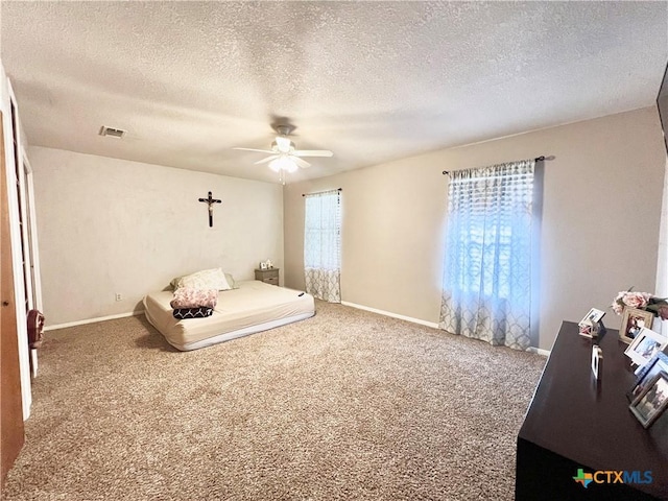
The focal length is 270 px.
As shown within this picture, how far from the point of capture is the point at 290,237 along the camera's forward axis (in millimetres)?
6016

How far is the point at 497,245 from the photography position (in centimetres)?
313

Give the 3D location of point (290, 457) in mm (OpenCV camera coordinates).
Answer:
(-254, 1216, 1614)

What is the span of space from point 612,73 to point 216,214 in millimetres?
5288

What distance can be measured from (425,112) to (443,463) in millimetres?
2655

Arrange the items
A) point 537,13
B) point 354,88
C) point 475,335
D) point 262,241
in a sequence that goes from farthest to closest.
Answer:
point 262,241 → point 475,335 → point 354,88 → point 537,13

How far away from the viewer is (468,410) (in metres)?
2.03

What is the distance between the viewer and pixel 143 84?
2057 millimetres

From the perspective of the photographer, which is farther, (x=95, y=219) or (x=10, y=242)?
(x=95, y=219)

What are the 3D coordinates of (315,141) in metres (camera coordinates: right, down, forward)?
(-0.22, -1.30, 3.29)

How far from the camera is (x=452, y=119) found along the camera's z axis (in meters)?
2.66

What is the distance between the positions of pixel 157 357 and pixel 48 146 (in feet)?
10.4

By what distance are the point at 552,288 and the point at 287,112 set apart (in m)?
3.19

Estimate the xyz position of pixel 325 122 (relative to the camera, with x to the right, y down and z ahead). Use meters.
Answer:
(-0.09, -1.27, 2.73)

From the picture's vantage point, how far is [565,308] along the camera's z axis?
2.81 meters

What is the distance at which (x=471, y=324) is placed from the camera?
3400 millimetres

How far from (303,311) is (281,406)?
2007 millimetres

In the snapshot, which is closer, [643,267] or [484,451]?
[484,451]

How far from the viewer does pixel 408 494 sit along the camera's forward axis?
1385 mm

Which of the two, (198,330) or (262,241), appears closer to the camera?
(198,330)

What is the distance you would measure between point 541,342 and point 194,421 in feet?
11.1

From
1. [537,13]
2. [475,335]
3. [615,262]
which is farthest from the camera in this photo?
[475,335]

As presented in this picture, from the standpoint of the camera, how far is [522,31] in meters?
1.50
